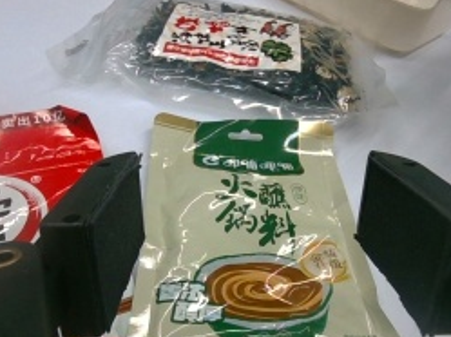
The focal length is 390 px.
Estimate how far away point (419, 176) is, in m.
0.09
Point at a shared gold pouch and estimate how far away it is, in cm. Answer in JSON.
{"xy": [256, 307], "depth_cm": 19.0}
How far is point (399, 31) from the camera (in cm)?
40.1
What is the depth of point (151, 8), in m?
0.38
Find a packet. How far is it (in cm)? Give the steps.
Pixel: (192, 48)
Edge pixels: (83, 28), (382, 86)
Size in pixels = √((382 - 83)² + (86 - 28)²) = 305 px
Real size ≈ 27.4 cm
Depth = focal length × real size / size in pixels = 390 × 27.4 / 305 = 35.0 cm
